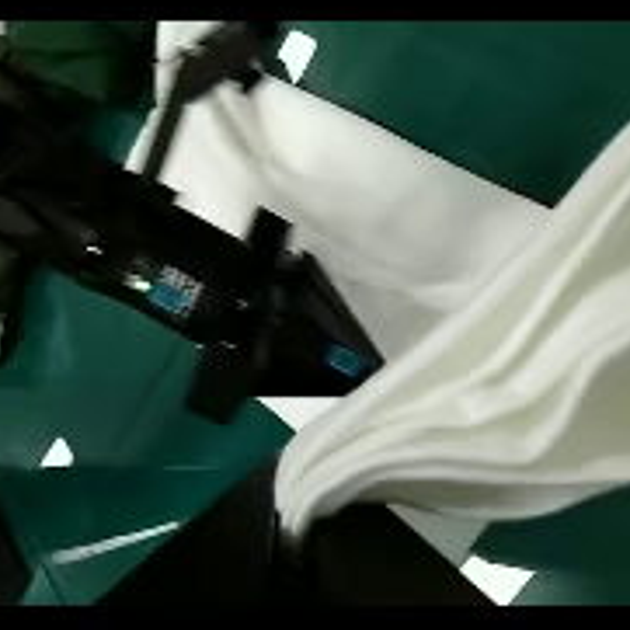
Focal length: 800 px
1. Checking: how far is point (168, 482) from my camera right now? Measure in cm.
55.4
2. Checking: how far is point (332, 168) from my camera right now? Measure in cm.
47.0
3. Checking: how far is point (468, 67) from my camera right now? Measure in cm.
44.9
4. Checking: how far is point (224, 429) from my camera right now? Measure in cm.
52.9
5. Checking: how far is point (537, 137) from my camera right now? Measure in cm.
41.7
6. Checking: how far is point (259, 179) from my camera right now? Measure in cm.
50.2
